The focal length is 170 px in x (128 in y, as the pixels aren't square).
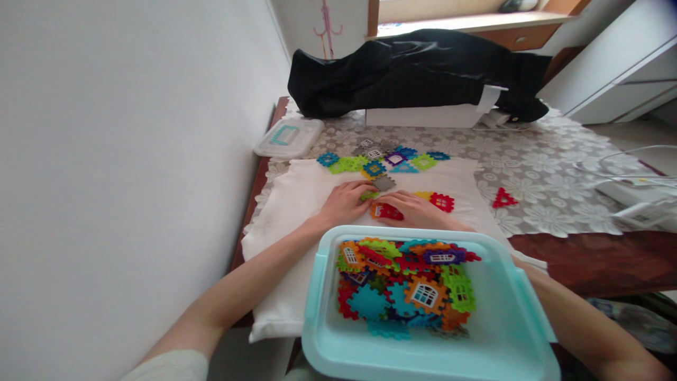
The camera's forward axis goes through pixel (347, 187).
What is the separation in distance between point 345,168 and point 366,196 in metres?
0.117

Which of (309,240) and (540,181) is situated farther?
(540,181)

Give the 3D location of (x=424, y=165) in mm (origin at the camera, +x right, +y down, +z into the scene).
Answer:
(203, -77, 440)

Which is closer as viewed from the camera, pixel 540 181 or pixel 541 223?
pixel 541 223

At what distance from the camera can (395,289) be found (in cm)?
25.2

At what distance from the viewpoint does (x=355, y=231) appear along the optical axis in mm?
235

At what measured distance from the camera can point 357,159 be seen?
0.455 m

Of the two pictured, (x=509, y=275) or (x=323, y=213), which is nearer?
(x=509, y=275)

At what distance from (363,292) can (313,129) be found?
1.951 ft

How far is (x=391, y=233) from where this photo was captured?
232mm

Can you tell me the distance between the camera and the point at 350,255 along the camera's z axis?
269mm

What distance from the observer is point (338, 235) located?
23.5 centimetres

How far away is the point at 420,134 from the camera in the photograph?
0.543 metres

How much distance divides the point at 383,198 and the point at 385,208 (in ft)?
0.181

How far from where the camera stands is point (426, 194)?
1.306 ft

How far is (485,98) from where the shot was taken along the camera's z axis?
41.0cm

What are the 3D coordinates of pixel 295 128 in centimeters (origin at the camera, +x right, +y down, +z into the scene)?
(-18.3, -27.9, 59.3)

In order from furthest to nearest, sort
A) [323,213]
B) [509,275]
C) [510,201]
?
[510,201], [323,213], [509,275]

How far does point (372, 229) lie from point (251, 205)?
1.107 feet

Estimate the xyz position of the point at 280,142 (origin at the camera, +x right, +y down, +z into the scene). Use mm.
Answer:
(-216, -193, 545)

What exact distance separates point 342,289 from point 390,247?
131 mm

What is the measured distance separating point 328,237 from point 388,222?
0.158 meters

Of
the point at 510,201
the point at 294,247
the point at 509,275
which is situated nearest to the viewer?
the point at 509,275
